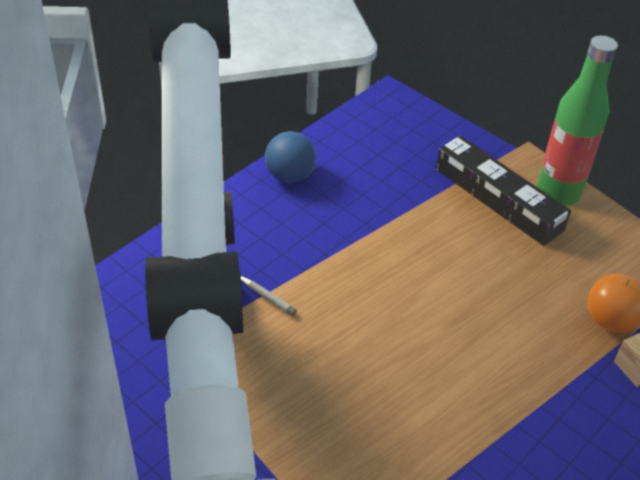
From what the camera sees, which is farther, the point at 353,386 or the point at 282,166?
the point at 282,166

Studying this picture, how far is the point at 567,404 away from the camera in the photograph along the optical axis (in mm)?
1002

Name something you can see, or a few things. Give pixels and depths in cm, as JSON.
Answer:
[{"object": "ball", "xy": [290, 157], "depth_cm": 117.7}, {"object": "pen", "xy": [270, 297], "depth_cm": 107.8}]

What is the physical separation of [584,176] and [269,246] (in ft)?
1.348

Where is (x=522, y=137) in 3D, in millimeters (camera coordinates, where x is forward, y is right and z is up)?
(2479, 539, 273)

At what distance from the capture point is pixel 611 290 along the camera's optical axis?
103.9cm

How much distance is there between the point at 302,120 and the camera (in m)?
2.492

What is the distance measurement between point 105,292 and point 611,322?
0.578 m

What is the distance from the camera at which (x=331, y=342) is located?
1046 mm

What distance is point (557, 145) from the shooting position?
1.160 metres

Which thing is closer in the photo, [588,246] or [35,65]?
[35,65]

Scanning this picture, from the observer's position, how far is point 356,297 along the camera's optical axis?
1094mm

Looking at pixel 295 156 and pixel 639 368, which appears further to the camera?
pixel 295 156

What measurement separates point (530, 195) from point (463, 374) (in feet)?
0.896

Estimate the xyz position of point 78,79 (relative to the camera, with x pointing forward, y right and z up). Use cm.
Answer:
(73.7, -19.1, 12.7)

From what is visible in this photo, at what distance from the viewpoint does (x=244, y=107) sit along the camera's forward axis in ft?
8.271

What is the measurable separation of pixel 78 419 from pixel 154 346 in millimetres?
395

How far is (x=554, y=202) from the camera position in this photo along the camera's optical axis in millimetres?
1163
